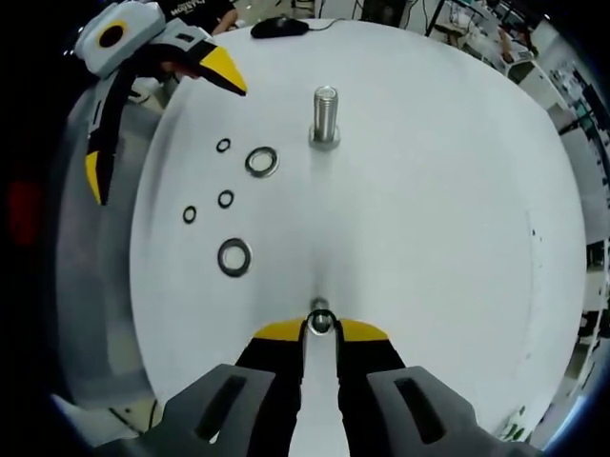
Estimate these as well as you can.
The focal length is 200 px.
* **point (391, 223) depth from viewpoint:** 0.18 metres
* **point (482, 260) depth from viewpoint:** 0.17 metres
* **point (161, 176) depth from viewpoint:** 0.19 metres
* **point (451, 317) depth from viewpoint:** 0.16 metres
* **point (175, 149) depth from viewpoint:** 0.20 metres
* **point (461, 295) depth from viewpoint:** 0.16 metres
